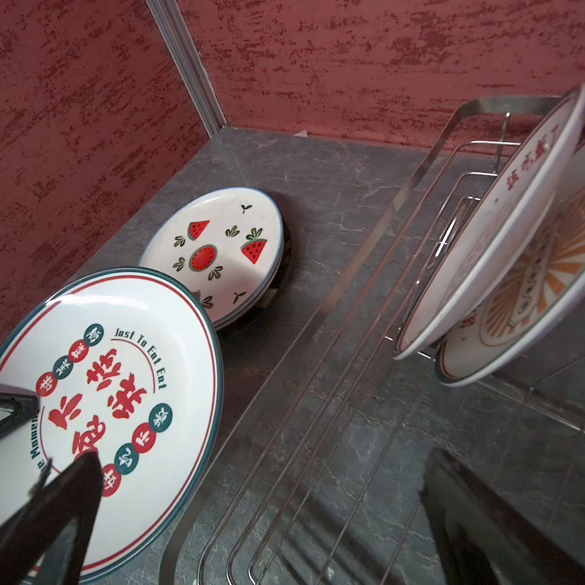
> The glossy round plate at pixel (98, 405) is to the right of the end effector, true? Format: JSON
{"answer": false}
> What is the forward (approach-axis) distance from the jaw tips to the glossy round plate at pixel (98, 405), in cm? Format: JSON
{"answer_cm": 12.7}
